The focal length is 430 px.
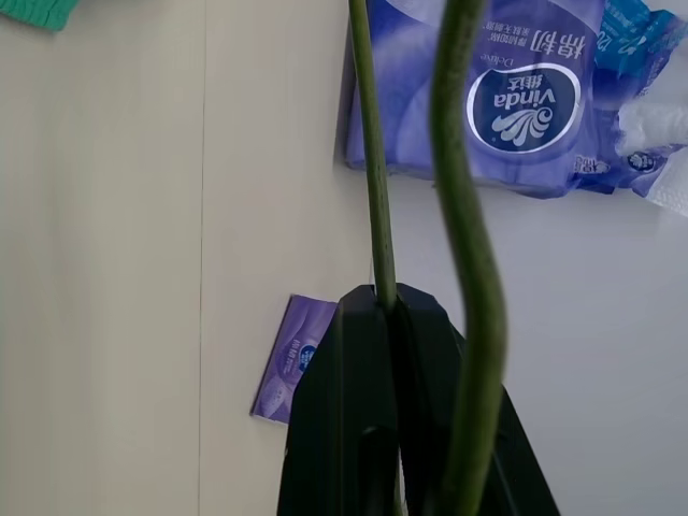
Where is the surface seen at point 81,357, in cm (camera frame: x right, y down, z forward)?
(-12.9, 5.0, 21.0)

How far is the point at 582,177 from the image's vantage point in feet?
1.644

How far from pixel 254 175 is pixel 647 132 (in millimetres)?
457

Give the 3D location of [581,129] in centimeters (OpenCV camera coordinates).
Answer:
(26.5, -14.1, 45.8)

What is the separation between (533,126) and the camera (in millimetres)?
446

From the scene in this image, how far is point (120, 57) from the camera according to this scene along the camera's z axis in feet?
0.675

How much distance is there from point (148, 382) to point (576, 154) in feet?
1.533

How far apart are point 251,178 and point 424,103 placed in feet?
0.697

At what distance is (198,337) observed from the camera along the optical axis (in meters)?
0.295

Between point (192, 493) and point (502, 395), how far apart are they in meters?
0.323

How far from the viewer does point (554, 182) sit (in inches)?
18.06

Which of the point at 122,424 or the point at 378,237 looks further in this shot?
the point at 122,424

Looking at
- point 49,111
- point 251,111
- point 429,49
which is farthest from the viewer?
point 429,49

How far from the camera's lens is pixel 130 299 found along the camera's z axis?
0.235 meters

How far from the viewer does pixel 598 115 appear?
0.486 m

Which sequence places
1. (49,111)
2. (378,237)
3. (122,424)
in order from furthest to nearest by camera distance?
(122,424) → (49,111) → (378,237)

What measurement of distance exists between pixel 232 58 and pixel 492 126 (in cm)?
28.3

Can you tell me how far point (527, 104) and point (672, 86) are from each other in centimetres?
19.1

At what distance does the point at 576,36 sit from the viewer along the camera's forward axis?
16.92 inches

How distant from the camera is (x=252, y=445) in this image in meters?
0.390

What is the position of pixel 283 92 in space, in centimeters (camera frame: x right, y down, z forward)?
(-4.6, -13.9, 35.4)

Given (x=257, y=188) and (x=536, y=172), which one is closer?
(x=257, y=188)

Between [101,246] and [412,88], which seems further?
[412,88]
